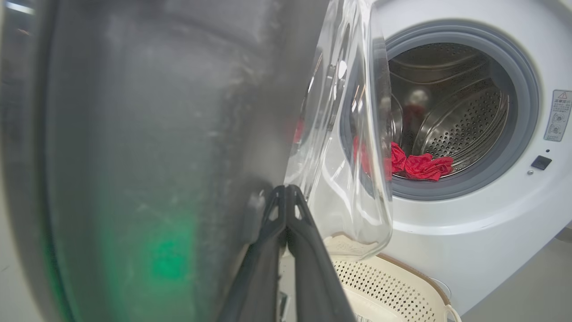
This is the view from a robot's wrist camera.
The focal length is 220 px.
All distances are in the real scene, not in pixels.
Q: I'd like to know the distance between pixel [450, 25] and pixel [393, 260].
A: I get 510 mm.
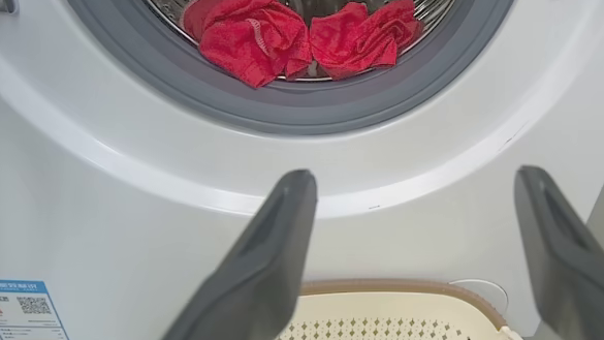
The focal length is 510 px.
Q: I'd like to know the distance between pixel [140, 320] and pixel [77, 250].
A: I get 109 mm.
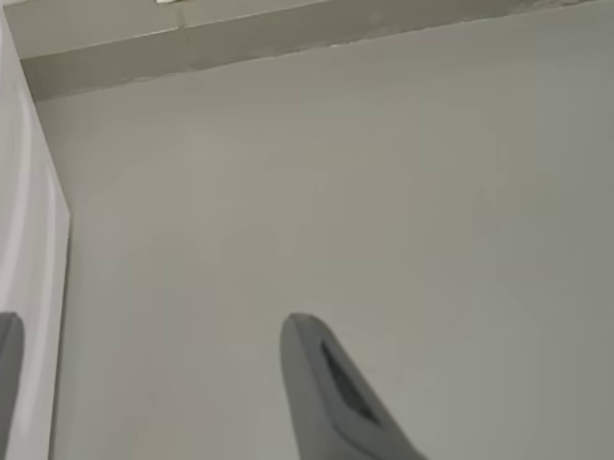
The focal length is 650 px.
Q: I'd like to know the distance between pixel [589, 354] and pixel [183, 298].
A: I get 369 mm.
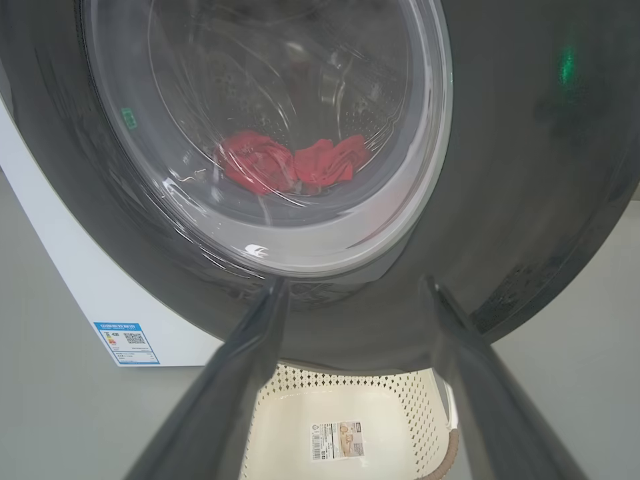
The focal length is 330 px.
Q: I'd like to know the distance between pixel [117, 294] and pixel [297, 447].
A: I get 347 mm.
